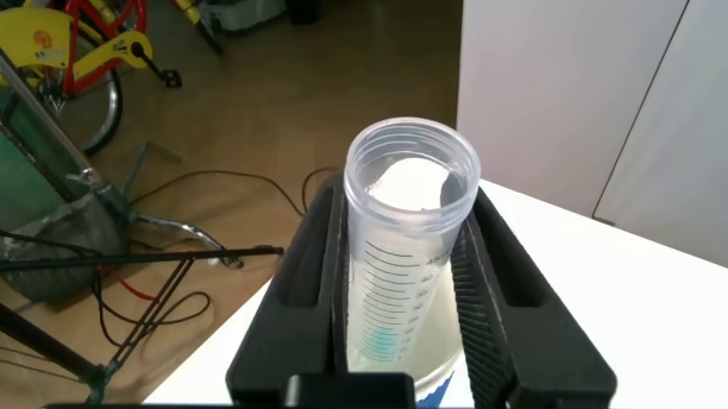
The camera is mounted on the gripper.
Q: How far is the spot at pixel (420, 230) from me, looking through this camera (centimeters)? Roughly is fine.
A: 10
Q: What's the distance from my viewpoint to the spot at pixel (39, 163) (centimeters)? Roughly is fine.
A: 109
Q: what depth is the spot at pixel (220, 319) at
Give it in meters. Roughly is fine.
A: 1.12
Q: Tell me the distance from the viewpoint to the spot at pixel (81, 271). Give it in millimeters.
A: 1212
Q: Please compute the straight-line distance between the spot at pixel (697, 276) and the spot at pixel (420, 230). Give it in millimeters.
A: 221
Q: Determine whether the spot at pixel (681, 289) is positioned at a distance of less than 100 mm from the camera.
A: nope
